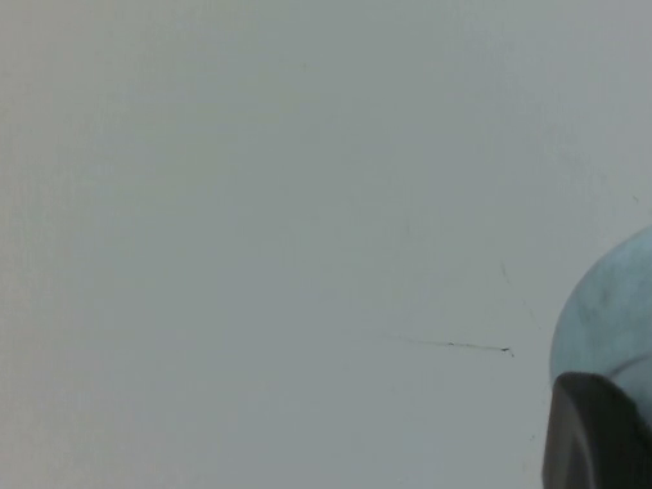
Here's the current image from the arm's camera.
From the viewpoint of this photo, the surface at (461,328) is 0.41 meters away.
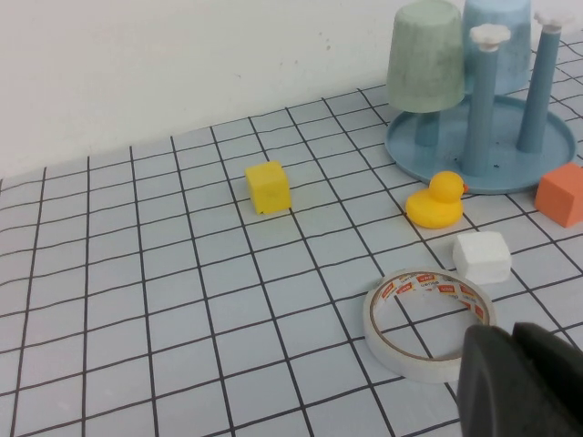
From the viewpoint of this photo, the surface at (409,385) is 0.38 meters away.
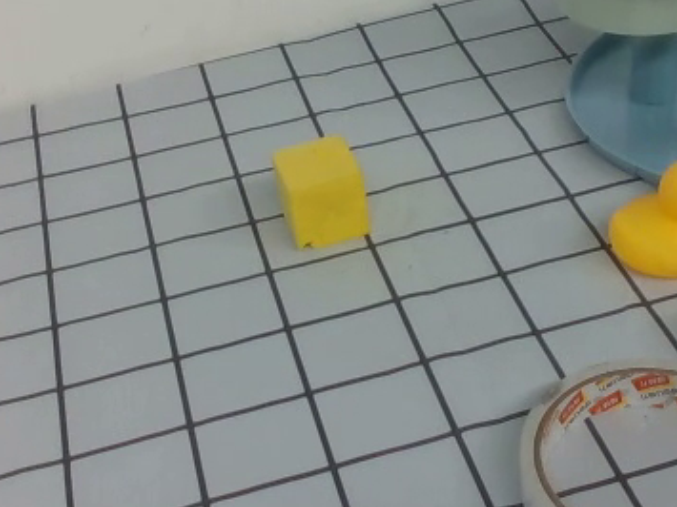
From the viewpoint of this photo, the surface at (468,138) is 0.60 meters away.
